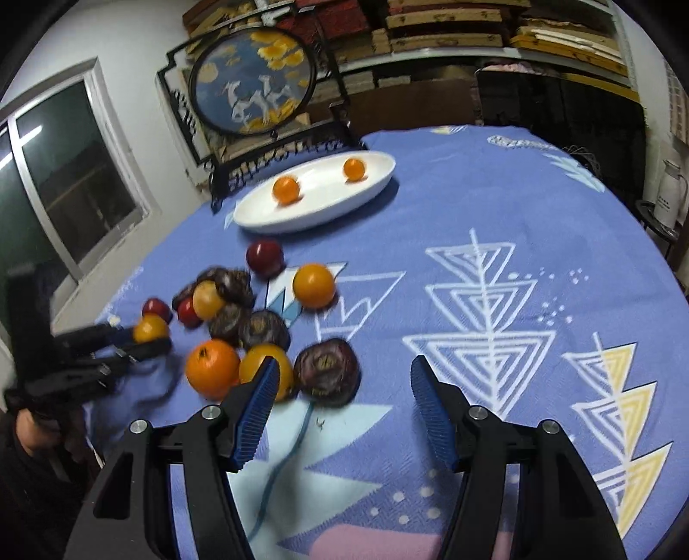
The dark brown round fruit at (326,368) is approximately 38 mm in width.
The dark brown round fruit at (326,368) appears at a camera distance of 154 mm.
